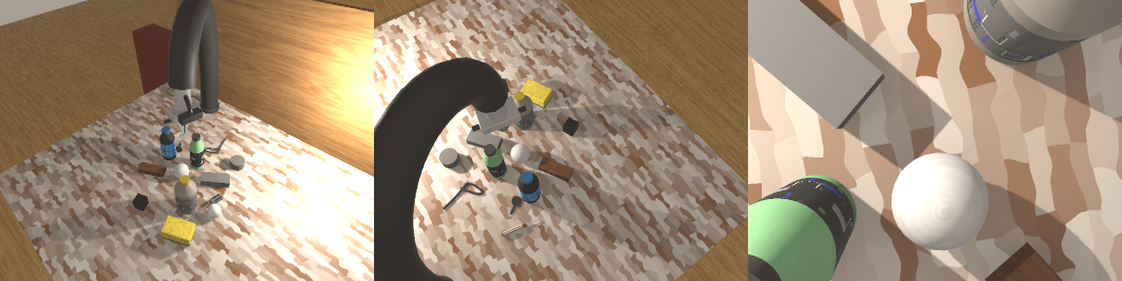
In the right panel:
<question>Compared with the bottle at (767, 265), is the ball at (939, 201) farther from the camera?</question>
<answer>Yes.</answer>
<question>What is the depth value of the block at (792, 43) (cm)? Digits only.</question>
<answer>25.2</answer>
<question>Can you tell how far the surface at (1114, 273) is from the camera (cm)? Digits only.</question>
<answer>29.9</answer>
<question>Estimate how far from the lens the surface at (750, 84) is. Report lengths in cm. Digits only.</question>
<answer>27.7</answer>
<question>the depth at the surface at (957, 76) (cm)? Digits only.</question>
<answer>28.6</answer>
<question>How far does the camera sit from the surface at (978, 17) (cm)? Digits only.</question>
<answer>24.7</answer>
<question>What is the true 3D distance from the block at (792, 43) to the ball at (939, 201) (cm)? Digits only.</question>
<answer>12.2</answer>
<question>Distance from the surface at (764, 30) to the bottle at (767, 265) (cm)? Digits only.</question>
<answer>15.3</answer>
